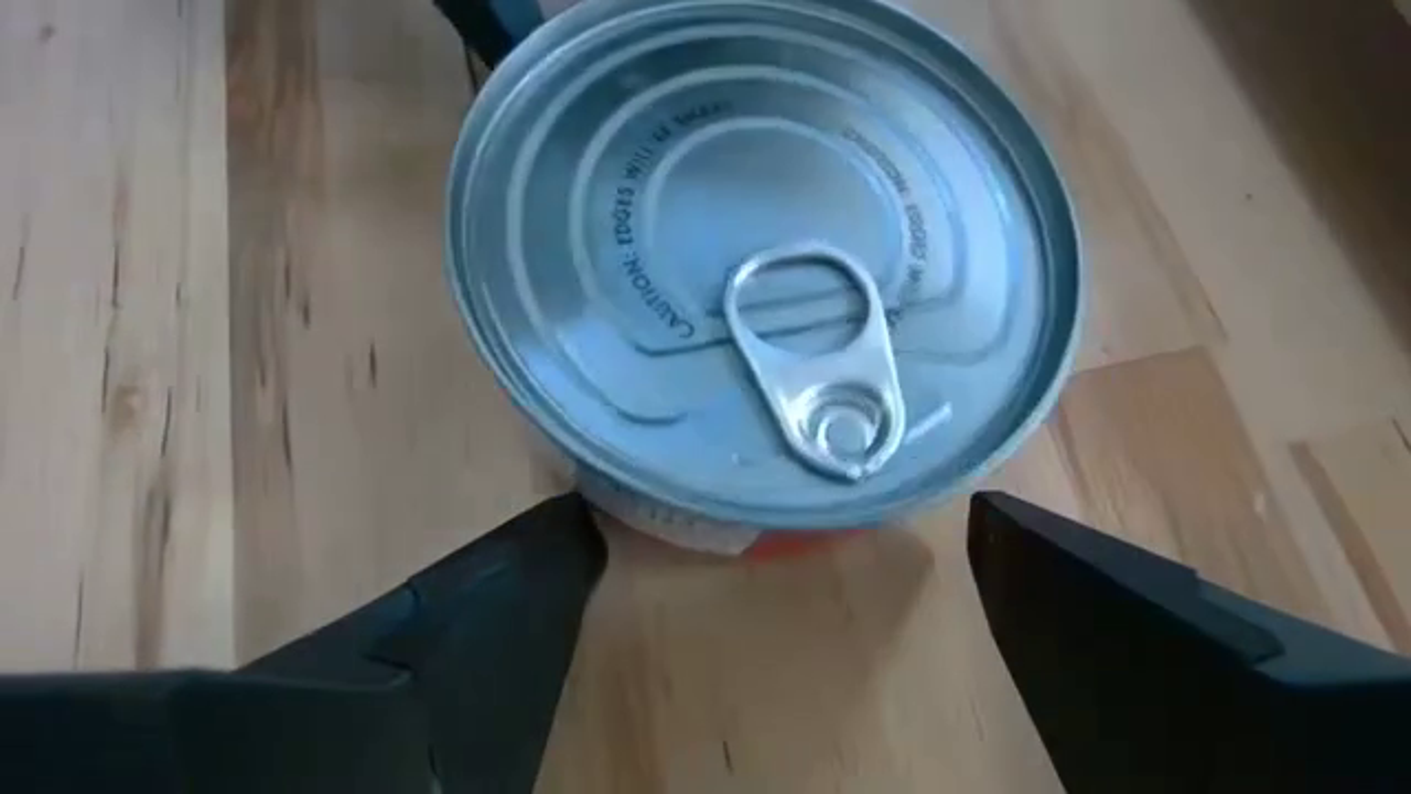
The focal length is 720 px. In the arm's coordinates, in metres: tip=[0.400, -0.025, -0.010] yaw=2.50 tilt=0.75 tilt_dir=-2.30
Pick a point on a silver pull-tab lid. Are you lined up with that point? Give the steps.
Silver pull-tab lid: pixel (830, 393)
Where the gripper would land, going straight down: (789, 520)
Gap right in the picture: about 0.001 m
Gap up in the picture: about 0.009 m
Picture right, in the arm's axes = (cos(yaw), sin(yaw)) = (cos(2.50), sin(2.50)) = (-0.801, 0.598)
Picture up, in the arm's axes = (-sin(yaw), cos(yaw)) = (-0.598, -0.801)
Move = gap right * picture right + gap up * picture up = 0.001 * (-0.801, 0.598) + 0.009 * (-0.598, -0.801) = (-0.006, -0.007) m
New position = tip + move = (0.400, -0.025) + (-0.006, -0.007) = (0.394, -0.032) m
Length of the move = sqrt((-0.006)^2 + (-0.007)^2) = 0.009 m
Lined up (within 0.02 m)? 0.009 < 0.02, so yes
